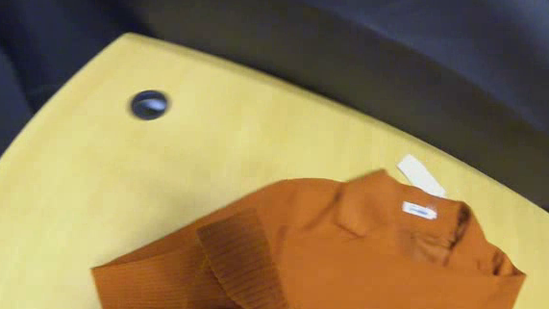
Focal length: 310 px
Please identify which of point (x=99, y=87) and point (x=505, y=75) is nearest the camera.
1. point (x=505, y=75) 2. point (x=99, y=87)
Answer:
1. point (x=505, y=75)
Please identify which of point (x=190, y=87) and point (x=238, y=183) is nearest the camera.
1. point (x=238, y=183) 2. point (x=190, y=87)
Answer:
1. point (x=238, y=183)
Please identify which of point (x=53, y=175) and point (x=204, y=38) is nearest the camera.
1. point (x=204, y=38) 2. point (x=53, y=175)
Answer:
2. point (x=53, y=175)
